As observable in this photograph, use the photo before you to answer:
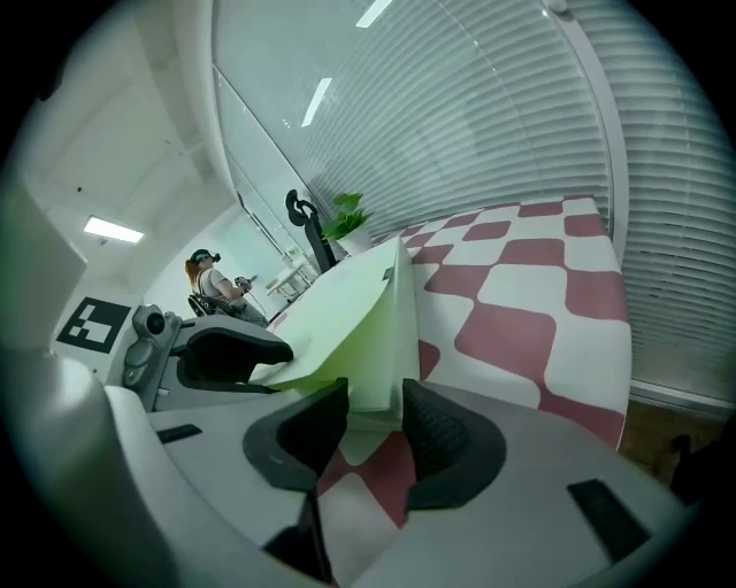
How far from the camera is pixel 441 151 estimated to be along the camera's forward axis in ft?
1.12

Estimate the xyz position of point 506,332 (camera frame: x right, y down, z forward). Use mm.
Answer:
(124, 35, 131)

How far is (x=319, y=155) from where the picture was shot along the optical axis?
618 millimetres

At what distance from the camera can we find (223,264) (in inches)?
114.05

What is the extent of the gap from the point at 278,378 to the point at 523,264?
0.941 feet

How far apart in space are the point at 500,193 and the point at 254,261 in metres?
3.94

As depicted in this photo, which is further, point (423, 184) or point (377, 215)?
point (377, 215)

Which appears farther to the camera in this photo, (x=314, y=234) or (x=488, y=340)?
(x=314, y=234)

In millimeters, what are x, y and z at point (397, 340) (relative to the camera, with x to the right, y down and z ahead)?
(22, 38, 137)

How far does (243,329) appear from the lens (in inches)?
5.65

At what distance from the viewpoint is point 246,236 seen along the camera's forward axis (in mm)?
3020

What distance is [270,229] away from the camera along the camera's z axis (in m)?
2.45

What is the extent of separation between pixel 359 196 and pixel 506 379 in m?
0.53

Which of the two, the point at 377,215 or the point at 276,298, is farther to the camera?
the point at 276,298

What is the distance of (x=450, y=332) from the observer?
0.17 m

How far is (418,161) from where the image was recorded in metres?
0.40

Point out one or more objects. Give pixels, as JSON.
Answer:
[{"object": "person", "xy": [213, 281]}]

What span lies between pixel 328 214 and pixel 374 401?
1018 millimetres
